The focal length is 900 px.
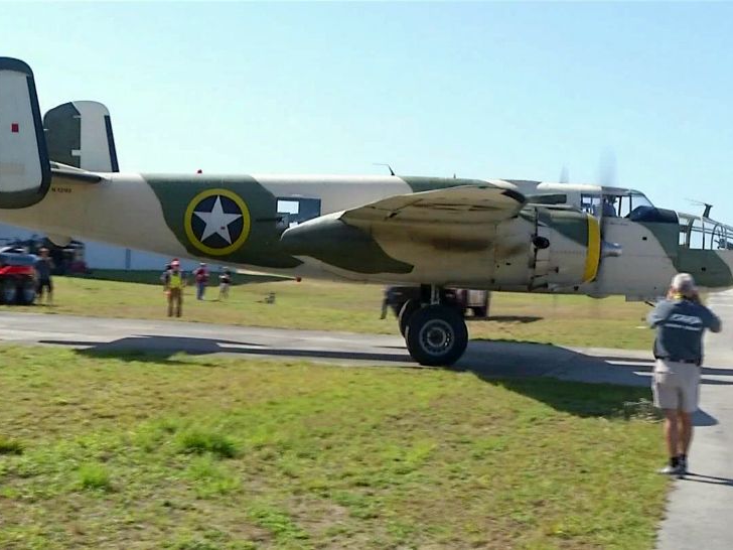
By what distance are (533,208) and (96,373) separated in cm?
794

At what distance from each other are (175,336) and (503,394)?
27.4 ft

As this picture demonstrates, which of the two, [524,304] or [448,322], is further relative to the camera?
[524,304]

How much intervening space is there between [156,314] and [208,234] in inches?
392

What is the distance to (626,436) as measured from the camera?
31.9 ft

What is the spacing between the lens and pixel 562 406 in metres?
11.5

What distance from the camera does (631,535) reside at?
6379 mm

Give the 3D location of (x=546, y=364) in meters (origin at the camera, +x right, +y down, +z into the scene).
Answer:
(3.32, 1.64, 16.50)

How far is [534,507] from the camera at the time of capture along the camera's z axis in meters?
6.98

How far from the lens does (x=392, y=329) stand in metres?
23.7

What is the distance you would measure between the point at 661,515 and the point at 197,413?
492 cm

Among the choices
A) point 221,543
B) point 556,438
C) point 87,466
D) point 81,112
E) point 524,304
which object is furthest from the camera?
point 524,304

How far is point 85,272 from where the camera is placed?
54.3m

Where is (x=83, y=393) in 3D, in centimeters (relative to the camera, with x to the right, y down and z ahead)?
(-322, 135, 1028)

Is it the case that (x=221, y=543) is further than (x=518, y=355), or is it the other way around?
(x=518, y=355)

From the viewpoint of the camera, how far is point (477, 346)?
1923 centimetres

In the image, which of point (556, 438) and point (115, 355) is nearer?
point (556, 438)

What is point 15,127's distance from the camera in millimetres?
15838

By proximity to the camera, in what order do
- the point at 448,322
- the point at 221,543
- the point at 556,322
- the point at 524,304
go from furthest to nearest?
the point at 524,304 → the point at 556,322 → the point at 448,322 → the point at 221,543

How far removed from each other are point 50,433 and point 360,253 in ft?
26.6

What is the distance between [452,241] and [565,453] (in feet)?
23.6

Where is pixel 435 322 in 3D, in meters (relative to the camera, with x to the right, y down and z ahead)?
(1.20, 0.83, 15.54)

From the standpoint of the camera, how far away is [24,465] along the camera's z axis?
278 inches
